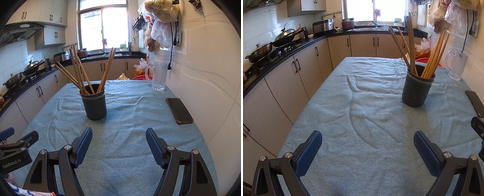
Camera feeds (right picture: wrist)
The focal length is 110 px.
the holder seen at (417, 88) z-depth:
249mm
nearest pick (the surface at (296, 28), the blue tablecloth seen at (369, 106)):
the blue tablecloth seen at (369, 106)
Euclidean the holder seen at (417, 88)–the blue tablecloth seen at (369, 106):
140mm
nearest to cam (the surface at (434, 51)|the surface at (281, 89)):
the surface at (434, 51)
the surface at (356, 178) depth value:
159mm
